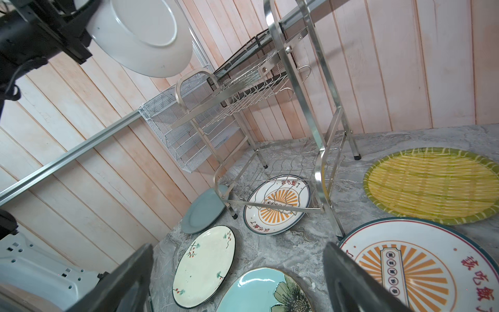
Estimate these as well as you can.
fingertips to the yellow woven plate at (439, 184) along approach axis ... 19.9 centimetres
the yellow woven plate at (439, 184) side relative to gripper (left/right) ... right
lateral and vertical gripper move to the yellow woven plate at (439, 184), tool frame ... 35.9 centimetres right / 9.9 centimetres down
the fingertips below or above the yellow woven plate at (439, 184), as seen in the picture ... below
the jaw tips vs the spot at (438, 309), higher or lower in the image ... higher
